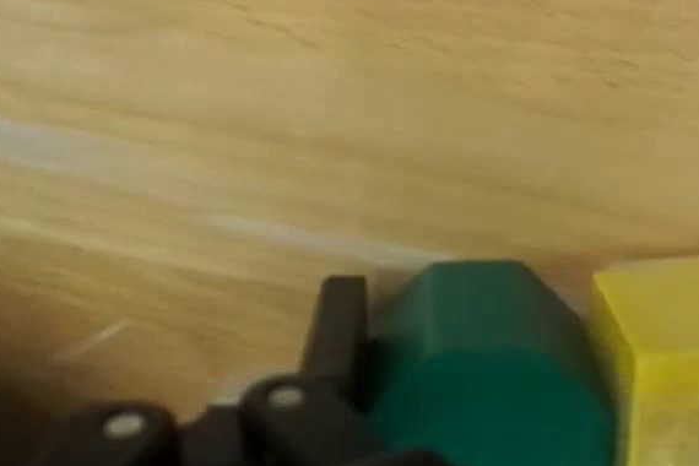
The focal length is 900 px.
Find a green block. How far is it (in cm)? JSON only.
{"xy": [486, 393], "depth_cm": 13.0}
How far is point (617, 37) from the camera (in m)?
0.145
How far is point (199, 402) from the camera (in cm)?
17.3
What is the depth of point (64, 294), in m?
0.166
